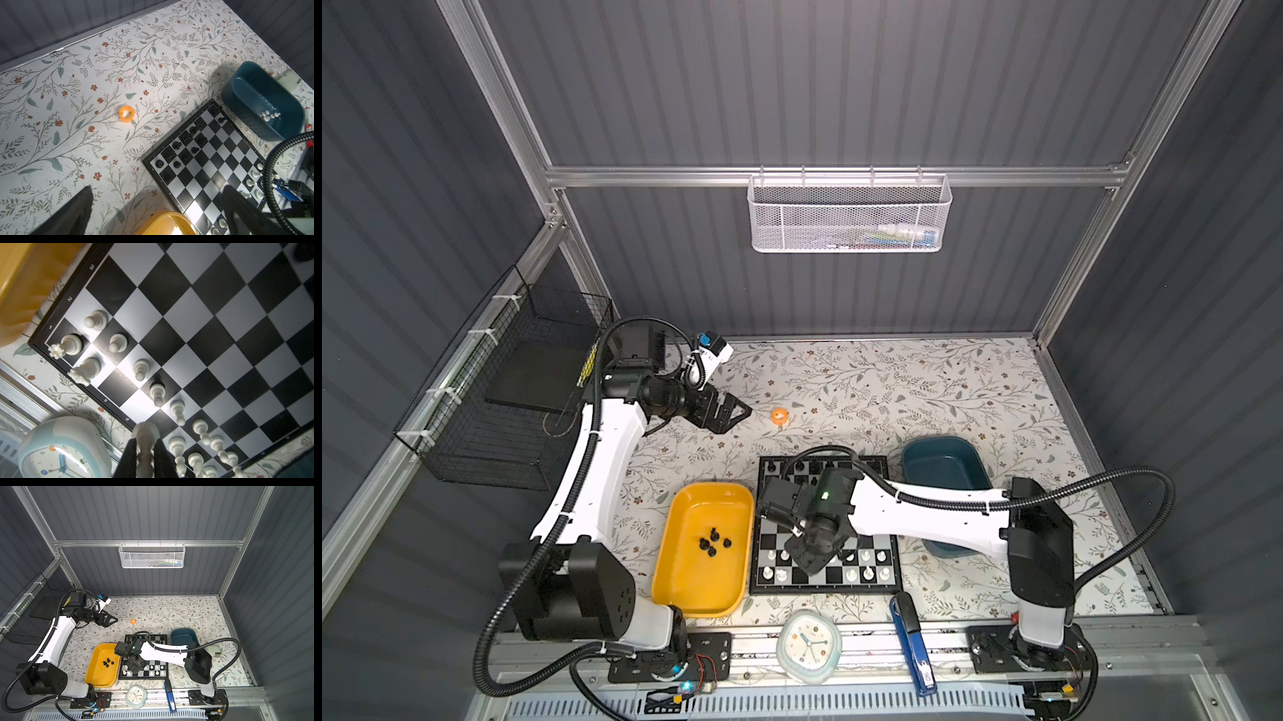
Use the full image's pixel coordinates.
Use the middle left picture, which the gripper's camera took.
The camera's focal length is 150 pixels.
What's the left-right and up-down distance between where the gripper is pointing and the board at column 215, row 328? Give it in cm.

right 6.4 cm and up 5.6 cm

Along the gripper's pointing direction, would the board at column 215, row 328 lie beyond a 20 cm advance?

no

